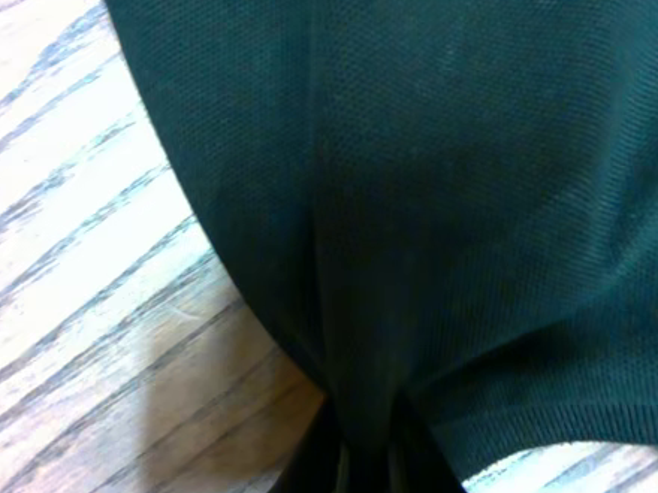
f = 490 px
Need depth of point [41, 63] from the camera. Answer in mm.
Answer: 97 mm.
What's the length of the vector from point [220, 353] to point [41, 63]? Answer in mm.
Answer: 66 mm.
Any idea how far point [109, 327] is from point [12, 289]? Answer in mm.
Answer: 20 mm.
